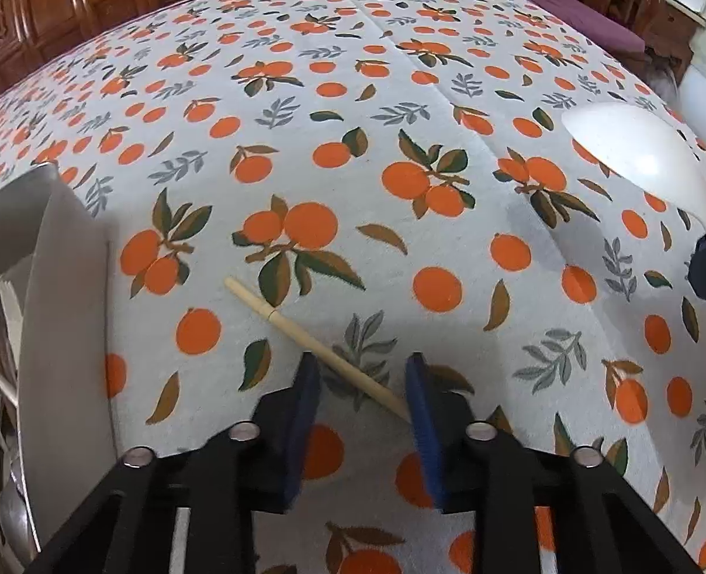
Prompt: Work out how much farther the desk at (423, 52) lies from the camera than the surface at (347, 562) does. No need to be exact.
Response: 6 in

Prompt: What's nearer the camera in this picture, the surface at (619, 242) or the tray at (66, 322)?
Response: the tray at (66, 322)

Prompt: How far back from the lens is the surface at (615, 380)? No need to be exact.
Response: 5 in

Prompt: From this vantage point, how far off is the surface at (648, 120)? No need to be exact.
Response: 3 in

